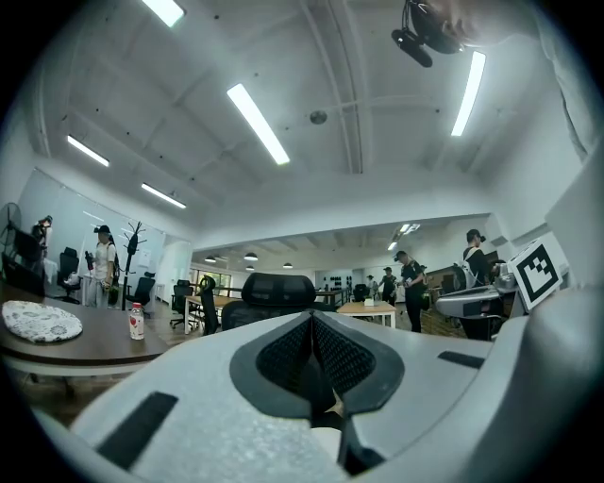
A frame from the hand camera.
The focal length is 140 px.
depth reading for the spot at pixel (x=193, y=205)	3.91 metres
d(the spot at pixel (x=193, y=205), the spot at pixel (x=185, y=172))	1.38 metres
closest to lens, the spot at pixel (x=221, y=260) or the spot at pixel (x=405, y=147)	the spot at pixel (x=405, y=147)
